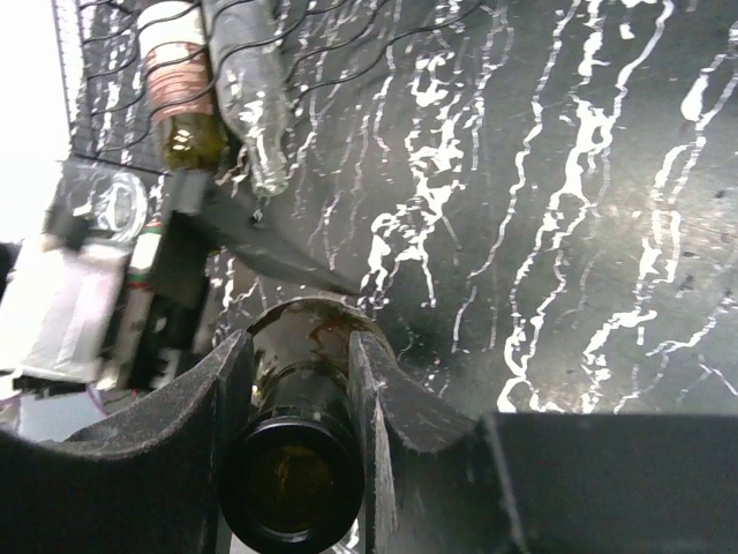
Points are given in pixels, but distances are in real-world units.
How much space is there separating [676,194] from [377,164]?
0.721ft

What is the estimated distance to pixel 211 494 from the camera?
92 millimetres

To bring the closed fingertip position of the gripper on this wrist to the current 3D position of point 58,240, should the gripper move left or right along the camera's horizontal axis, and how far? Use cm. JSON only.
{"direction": "left", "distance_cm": 8.9}

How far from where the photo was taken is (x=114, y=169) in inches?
25.58

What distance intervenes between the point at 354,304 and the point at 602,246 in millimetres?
200

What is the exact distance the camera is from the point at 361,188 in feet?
1.461

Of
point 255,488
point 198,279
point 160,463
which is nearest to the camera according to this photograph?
point 160,463

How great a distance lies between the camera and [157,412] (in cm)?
8.1

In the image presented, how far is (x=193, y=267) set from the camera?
0.821 ft

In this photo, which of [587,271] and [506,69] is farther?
[506,69]

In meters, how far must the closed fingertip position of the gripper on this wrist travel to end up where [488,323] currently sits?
0.261

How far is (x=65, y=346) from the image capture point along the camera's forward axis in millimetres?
170

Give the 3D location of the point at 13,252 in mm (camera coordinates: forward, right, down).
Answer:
(231, -176, -12)

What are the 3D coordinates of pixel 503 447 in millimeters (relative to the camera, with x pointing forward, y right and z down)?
(40, 11, 13)

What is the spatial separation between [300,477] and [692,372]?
0.302 meters

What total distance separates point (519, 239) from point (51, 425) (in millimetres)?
740

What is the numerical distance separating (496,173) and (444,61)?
10.4cm

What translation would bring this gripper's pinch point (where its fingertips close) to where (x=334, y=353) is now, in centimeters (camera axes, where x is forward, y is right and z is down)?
(1.9, 0.9, 0.6)

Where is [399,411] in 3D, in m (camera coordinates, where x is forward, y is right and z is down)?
(0.085, 0.005, 0.023)

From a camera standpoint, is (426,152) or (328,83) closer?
(426,152)

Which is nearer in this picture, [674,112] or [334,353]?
[334,353]

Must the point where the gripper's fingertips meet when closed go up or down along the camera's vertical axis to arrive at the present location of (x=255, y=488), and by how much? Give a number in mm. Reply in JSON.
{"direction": "down", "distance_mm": 25}

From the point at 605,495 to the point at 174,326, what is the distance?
25.1 cm

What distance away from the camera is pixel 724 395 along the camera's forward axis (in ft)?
1.019

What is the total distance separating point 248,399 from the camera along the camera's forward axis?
0.460 feet

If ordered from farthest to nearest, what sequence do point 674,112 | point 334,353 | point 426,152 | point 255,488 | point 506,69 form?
point 426,152 → point 506,69 → point 674,112 → point 334,353 → point 255,488

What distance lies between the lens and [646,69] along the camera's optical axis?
13.27 inches
